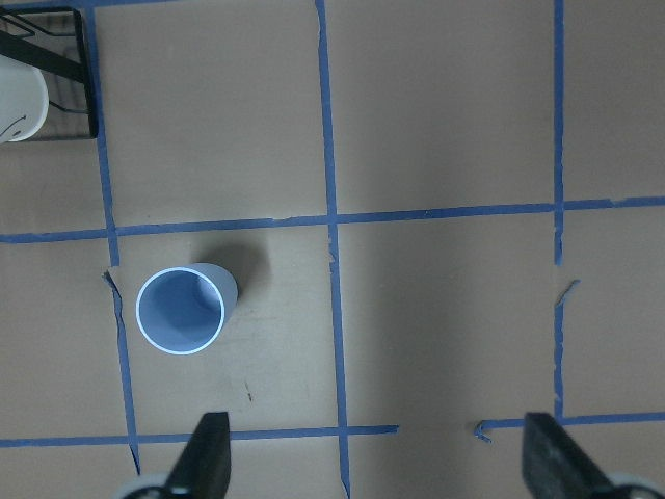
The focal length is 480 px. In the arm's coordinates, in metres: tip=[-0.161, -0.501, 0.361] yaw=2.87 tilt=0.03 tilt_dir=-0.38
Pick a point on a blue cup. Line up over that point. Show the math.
Blue cup: at (185, 309)
Spot straight below the gripper: (356, 269)
Gap right in the picture ≈ -0.182 m
Gap up in the picture ≈ -0.040 m
Picture right, in the arm's axes = (cos(yaw), sin(yaw)) = (cos(2.87), sin(2.87)) = (-0.963, 0.268)
Picture up, in the arm's axes = (-sin(yaw), cos(yaw)) = (-0.268, -0.963)
Move = gap right × picture right + gap up × picture up = -0.182 × (-0.963, 0.268) + (-0.040) × (-0.268, -0.963) = (0.186, -0.010) m
Goal = tip + move = (-0.161, -0.501) + (0.186, -0.010) = (0.025, -0.511) m
Length of the move = √(0.186² + (-0.010)²) = 0.186 m
Lined up to begin with (within 0.02 m)? 0.186 ≥ 0.02, so no
